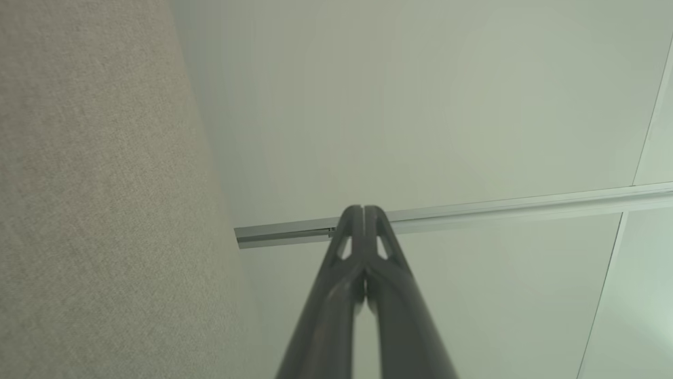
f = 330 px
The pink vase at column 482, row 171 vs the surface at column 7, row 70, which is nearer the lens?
pink vase not found
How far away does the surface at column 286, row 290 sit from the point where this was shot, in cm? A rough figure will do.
approximately 88 centimeters
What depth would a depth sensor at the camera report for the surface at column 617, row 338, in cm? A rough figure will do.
approximately 96 centimeters
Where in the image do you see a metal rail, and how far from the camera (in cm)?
column 513, row 207, 82 centimeters
